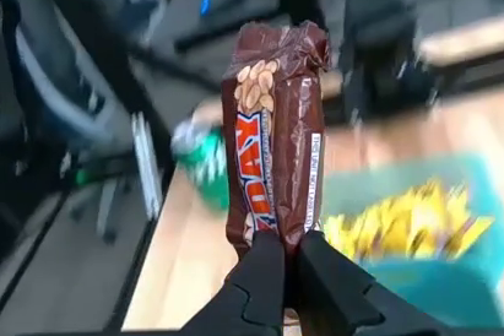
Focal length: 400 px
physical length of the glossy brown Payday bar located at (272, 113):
6 cm.
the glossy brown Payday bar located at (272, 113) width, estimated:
3 cm.
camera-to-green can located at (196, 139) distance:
48 cm.
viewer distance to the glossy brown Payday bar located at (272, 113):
11 cm.
